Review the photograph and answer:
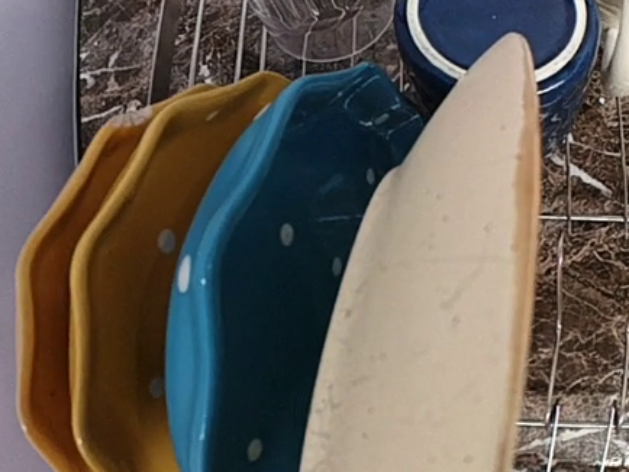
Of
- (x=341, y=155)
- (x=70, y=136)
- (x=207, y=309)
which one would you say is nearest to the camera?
(x=207, y=309)

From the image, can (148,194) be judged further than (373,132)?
No

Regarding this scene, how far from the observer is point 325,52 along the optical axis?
28.2cm

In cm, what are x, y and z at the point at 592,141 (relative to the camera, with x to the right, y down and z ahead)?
(15.8, -5.6, 25.1)

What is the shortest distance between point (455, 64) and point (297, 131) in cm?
7.7

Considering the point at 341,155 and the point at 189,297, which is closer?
the point at 189,297

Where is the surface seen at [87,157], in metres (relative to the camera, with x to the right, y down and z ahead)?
(-0.071, -0.025, 0.145)

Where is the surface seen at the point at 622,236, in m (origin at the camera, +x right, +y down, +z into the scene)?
(0.172, -0.001, 0.242)

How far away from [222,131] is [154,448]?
0.107m

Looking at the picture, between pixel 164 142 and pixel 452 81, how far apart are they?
0.100 metres

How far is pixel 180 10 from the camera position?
357 millimetres

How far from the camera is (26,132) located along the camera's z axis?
1.277 ft

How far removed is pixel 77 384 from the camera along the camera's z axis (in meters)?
0.120

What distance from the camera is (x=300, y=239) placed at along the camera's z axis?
5.22 inches

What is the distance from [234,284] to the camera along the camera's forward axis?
0.346 ft

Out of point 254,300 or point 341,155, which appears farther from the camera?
point 341,155

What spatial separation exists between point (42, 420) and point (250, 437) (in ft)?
0.235

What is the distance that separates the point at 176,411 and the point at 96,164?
3.21 inches

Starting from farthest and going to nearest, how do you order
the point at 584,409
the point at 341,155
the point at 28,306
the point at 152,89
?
the point at 152,89 > the point at 584,409 > the point at 341,155 > the point at 28,306

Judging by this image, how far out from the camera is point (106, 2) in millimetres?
389

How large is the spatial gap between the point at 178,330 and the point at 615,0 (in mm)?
216

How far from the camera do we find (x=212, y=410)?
3.84 inches

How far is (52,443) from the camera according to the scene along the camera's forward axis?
13.1 centimetres
